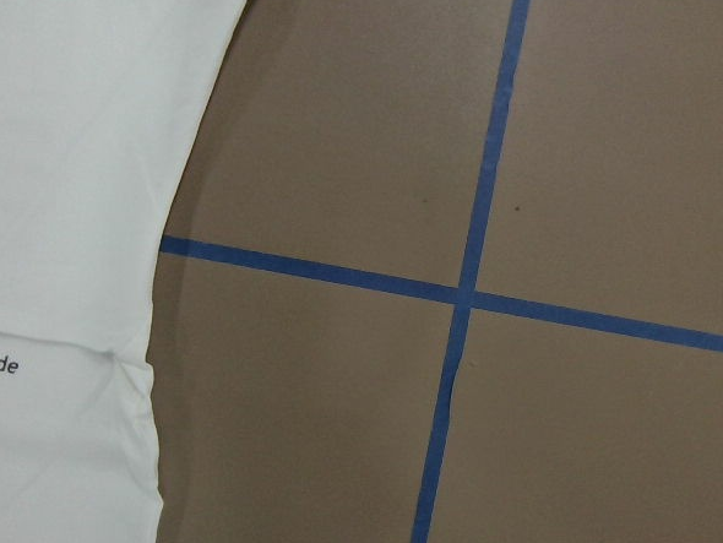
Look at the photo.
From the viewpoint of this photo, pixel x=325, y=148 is thirty-three centimetres away.
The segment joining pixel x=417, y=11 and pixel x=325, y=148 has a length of ten centimetres.
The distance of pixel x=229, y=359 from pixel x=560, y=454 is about twenty centimetres.
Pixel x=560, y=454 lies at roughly thirty-three centimetres from the camera.
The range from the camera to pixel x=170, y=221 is thirty-three centimetres.
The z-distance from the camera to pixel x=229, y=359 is thirty-three centimetres.
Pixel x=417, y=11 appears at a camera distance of thirty-three centimetres.
